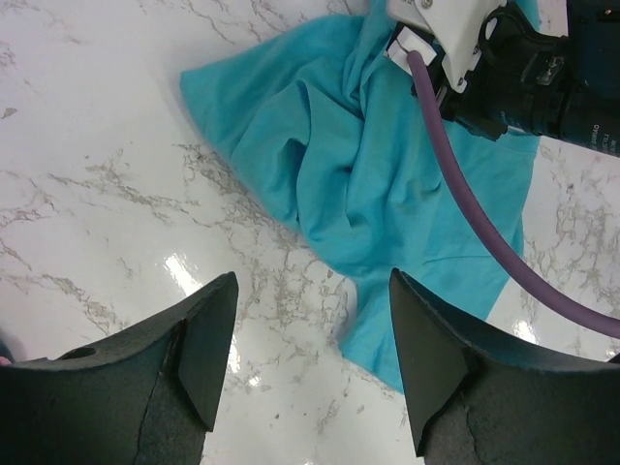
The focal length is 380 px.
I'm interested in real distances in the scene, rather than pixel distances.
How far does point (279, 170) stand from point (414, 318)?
21.5 cm

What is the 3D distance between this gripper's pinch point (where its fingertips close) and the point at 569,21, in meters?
0.16

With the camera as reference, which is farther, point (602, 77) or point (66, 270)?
point (66, 270)

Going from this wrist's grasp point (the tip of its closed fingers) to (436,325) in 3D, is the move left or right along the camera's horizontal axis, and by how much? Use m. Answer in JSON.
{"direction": "right", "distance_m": 0.031}

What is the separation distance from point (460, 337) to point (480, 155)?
0.35m

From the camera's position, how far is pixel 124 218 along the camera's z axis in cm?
32.1

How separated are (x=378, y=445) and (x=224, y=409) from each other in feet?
0.56

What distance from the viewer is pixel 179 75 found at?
1.045 ft

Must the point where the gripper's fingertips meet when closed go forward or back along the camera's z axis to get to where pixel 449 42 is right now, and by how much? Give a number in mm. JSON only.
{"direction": "forward", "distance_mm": 60}

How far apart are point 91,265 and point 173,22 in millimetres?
215

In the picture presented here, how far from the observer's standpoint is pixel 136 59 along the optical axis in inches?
12.18

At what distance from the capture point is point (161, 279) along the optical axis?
33.3cm

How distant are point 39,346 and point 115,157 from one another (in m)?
0.17

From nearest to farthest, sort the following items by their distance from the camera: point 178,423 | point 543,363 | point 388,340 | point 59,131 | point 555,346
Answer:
point 543,363 < point 178,423 < point 59,131 < point 388,340 < point 555,346

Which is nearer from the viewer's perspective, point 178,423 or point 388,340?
point 178,423

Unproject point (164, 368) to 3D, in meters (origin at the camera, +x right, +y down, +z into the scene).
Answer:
(-0.032, 0.028, 0.079)

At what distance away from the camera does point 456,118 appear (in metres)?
0.26

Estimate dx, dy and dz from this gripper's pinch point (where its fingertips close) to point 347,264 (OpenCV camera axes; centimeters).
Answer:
(3.2, 1.1, 21.7)

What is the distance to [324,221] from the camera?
0.33 metres

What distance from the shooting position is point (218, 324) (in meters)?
0.12

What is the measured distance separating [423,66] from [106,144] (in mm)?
256

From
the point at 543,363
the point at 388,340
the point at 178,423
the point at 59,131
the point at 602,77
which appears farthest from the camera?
the point at 388,340

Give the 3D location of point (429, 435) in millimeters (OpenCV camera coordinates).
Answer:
(29, 52, 97)

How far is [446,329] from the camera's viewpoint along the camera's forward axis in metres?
0.09

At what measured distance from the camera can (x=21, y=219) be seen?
302 millimetres

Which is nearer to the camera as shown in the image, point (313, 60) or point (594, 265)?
point (313, 60)

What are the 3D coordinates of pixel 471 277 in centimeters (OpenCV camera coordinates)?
(16.6, 4.7, 40.3)
